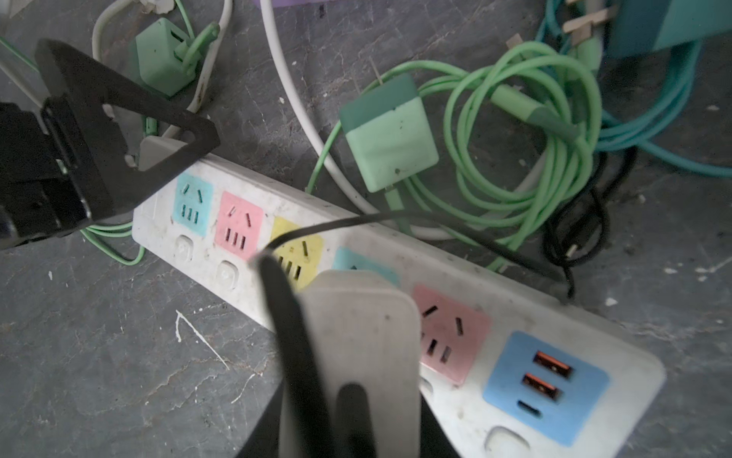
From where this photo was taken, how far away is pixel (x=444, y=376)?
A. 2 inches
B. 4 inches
B.
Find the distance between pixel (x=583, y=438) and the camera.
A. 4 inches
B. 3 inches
A.
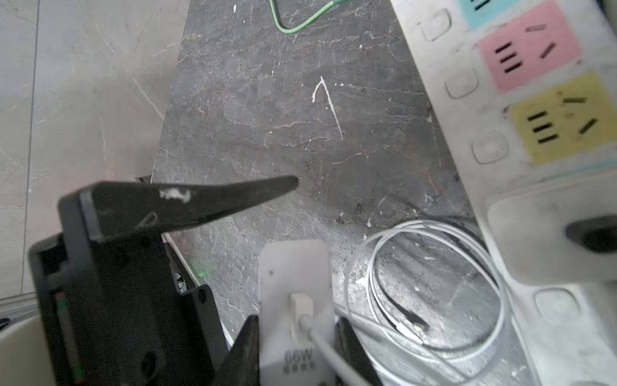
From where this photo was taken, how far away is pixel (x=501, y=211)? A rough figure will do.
4 inches
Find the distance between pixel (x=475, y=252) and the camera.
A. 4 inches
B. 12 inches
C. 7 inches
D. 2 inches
C.
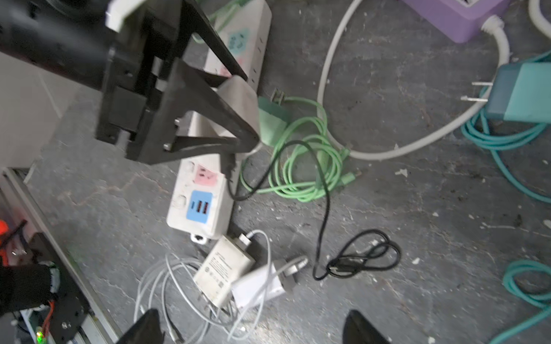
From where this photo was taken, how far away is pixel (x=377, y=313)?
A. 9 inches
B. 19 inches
A.
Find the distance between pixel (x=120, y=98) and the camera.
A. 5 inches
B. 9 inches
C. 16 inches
A.
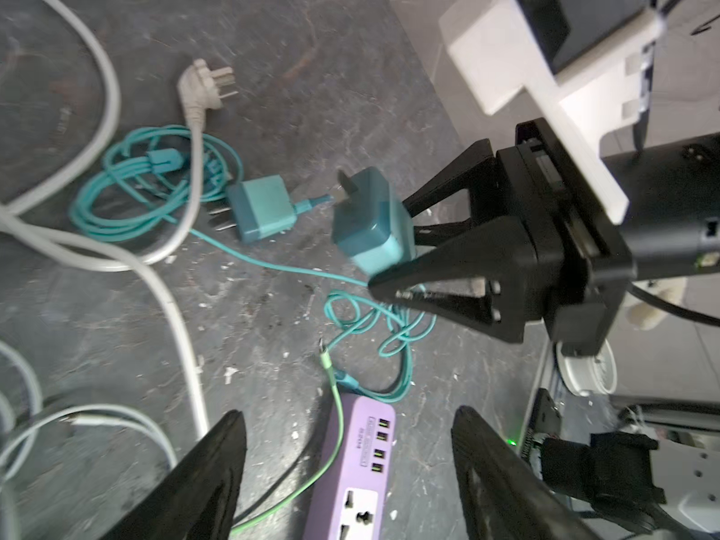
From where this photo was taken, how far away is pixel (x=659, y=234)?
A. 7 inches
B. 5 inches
B.
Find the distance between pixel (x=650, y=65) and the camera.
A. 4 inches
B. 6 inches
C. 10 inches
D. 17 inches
A.
